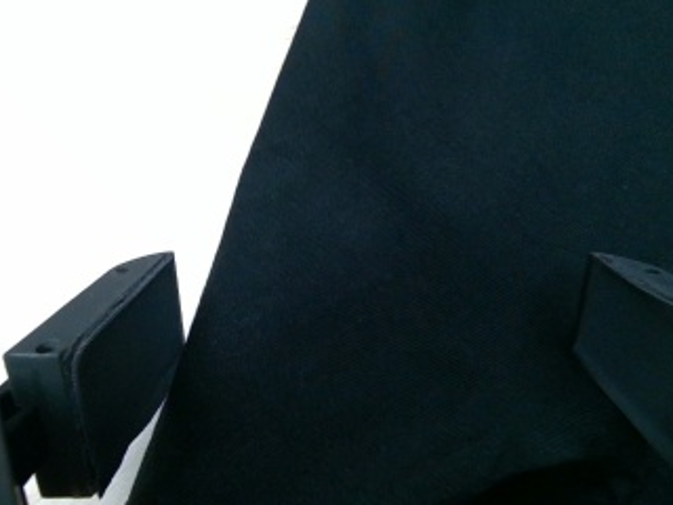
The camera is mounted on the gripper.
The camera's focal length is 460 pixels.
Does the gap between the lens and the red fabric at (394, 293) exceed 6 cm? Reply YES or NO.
Not in view.
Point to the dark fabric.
(478, 261)
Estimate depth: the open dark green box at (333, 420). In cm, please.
Open dark green box not found.
